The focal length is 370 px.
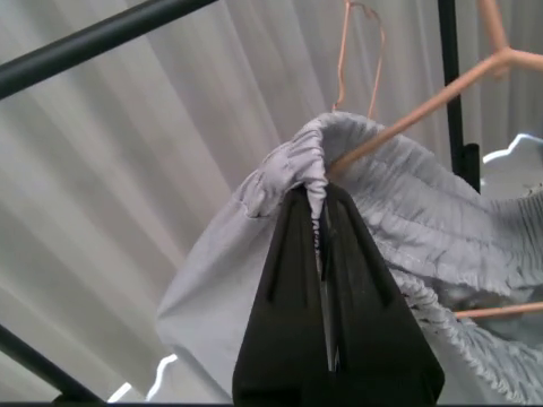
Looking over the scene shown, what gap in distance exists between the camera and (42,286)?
41.10 inches

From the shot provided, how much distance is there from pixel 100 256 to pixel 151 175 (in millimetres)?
293

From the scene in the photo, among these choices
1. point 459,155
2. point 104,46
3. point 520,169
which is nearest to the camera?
point 104,46

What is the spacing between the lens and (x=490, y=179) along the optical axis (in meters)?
1.52

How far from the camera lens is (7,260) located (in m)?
0.98

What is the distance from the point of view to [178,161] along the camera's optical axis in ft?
3.44

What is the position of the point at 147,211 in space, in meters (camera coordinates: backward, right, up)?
(-1.088, -0.363, -0.025)

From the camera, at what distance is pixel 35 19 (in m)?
0.76

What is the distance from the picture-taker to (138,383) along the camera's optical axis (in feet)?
4.28

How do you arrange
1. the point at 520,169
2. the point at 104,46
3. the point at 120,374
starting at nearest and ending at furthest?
the point at 104,46 < the point at 120,374 < the point at 520,169

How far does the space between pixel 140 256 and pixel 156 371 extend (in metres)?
0.50

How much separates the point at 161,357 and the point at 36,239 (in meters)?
0.64

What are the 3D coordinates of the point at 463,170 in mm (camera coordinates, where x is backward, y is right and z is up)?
(-617, 331, 58)

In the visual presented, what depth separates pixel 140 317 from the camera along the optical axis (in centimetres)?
125.5

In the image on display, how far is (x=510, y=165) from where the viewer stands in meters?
1.54

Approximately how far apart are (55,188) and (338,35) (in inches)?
34.80

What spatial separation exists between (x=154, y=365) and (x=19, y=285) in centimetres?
56.4

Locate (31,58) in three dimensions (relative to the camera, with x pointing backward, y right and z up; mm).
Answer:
(-430, -279, 169)

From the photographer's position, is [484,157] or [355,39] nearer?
[355,39]

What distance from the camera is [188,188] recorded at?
1104 millimetres

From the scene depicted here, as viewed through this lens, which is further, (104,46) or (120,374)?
(120,374)

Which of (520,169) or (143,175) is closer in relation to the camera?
(143,175)

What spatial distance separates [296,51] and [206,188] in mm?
478
